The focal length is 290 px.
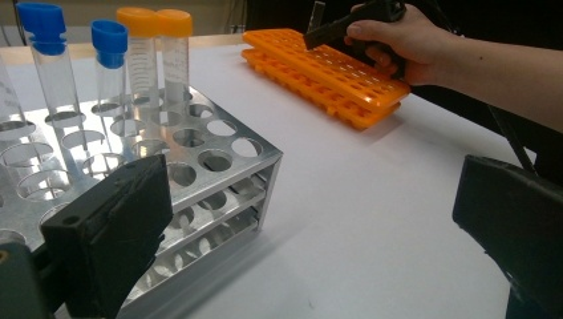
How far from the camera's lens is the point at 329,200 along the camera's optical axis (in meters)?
0.27

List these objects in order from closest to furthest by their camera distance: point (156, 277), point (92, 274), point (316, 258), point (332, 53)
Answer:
point (92, 274), point (156, 277), point (316, 258), point (332, 53)

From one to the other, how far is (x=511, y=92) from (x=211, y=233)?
0.37 metres

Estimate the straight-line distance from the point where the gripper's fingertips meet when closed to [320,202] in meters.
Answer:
0.15

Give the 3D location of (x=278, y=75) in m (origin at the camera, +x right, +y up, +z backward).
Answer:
(-0.005, 0.124, -0.422)

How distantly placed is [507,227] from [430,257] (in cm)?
18.9

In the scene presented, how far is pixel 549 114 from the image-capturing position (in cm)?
32.8

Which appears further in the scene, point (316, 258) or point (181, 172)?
point (316, 258)

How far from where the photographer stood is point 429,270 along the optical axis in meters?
0.23

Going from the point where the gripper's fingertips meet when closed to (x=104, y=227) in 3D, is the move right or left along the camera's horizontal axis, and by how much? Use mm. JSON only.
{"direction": "left", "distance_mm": 47}

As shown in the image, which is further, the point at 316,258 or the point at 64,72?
the point at 316,258

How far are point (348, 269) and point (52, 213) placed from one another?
0.596ft

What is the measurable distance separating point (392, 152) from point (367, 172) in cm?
6.9

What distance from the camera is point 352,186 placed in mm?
289

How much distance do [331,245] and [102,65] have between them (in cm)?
19.2

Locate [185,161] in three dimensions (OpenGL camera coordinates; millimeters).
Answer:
(-50, -1, -150)

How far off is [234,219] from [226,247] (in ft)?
0.07

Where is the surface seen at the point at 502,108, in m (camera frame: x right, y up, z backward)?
(0.276, 0.064, -0.357)

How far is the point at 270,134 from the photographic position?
1.073ft

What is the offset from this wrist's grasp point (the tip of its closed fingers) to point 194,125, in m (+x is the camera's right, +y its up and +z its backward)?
(-0.063, 0.023, -0.066)

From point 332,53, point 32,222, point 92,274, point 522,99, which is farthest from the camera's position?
point 332,53

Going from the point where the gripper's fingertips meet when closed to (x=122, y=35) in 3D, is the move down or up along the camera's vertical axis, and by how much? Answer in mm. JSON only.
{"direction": "up", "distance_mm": 63}

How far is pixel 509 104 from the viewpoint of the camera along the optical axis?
345 millimetres

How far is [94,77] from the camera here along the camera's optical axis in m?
0.34

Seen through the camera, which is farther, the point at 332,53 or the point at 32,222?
the point at 332,53

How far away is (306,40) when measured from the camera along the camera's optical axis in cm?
42.7

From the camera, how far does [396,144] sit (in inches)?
14.86
